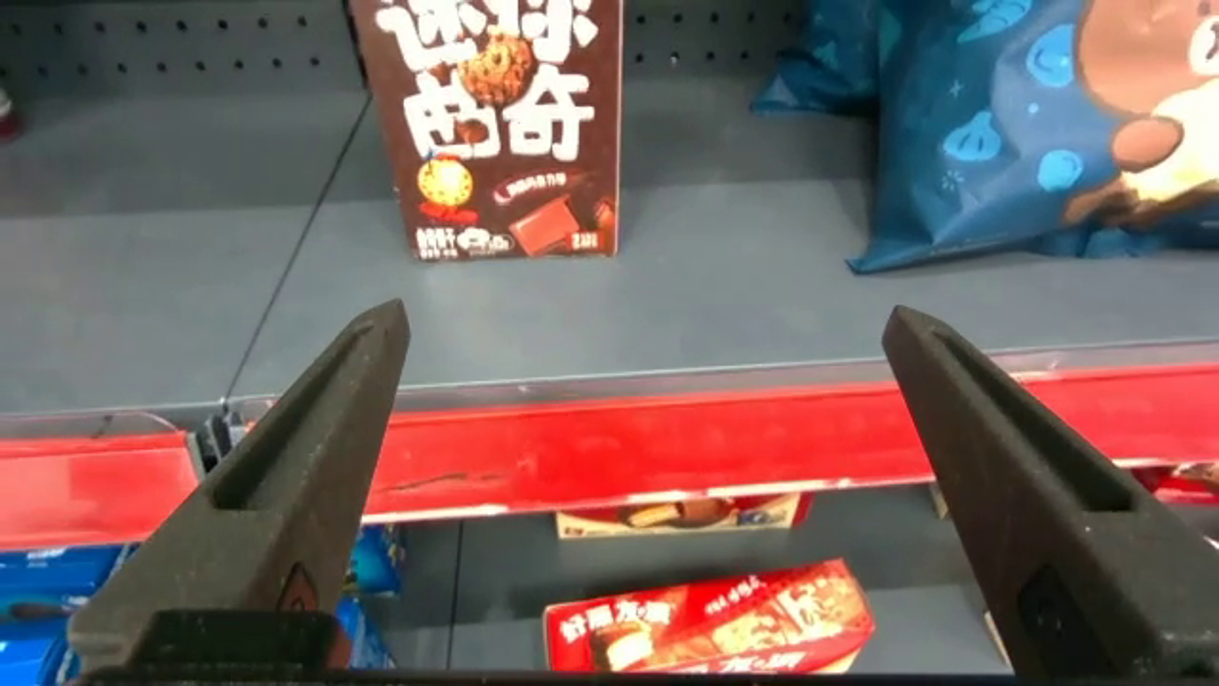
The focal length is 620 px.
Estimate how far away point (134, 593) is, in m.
0.06
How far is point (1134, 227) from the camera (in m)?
0.26
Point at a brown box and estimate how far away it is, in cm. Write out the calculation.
Position in the image: (499, 124)
Endpoints: (385, 130), (618, 130)
Size in the image = 618 - 385 = 233 px
Actual size ≈ 8.6 cm
Depth = focal length · actual size / size in the image = 620 · 8.6 / 233 = 22.9 cm
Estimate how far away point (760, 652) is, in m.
0.45
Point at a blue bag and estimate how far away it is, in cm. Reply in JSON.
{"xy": [1031, 115], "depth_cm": 22.8}
